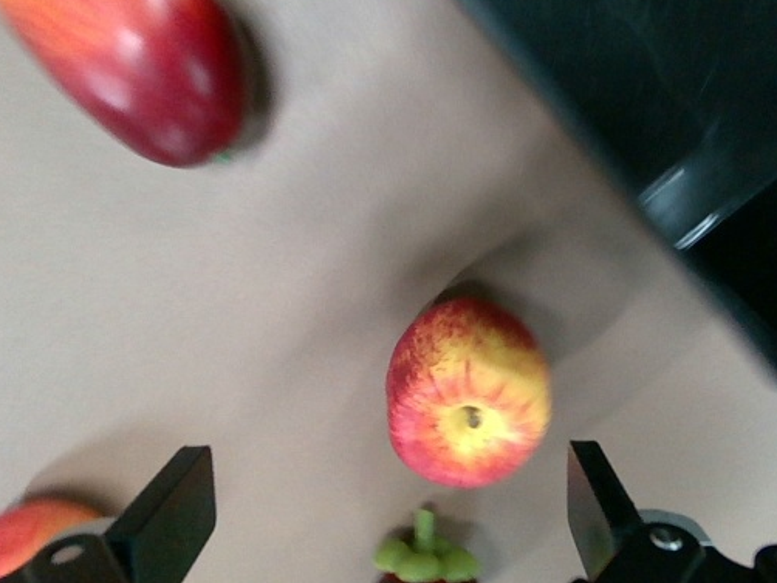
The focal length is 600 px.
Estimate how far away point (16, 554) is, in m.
0.262
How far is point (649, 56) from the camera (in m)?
0.253
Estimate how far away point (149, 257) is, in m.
0.267
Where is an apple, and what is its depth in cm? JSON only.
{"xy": [466, 378], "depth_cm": 22.9}
